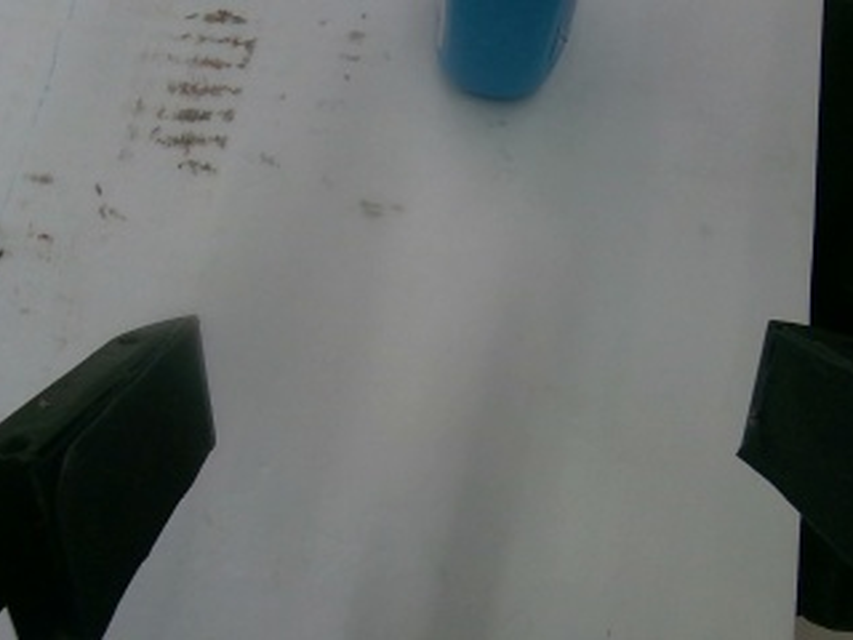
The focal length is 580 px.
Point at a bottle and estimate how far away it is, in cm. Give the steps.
Pixel: (505, 46)
Endpoints: (441, 50), (561, 50)
Span in the image = 561 - 441 = 120 px
True span: about 4.3 cm
Depth = focal length * true span / span in the image = 580 * 4.3 / 120 = 20.8 cm
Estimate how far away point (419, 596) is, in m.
0.185
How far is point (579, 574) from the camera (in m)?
0.187
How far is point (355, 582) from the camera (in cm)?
18.6
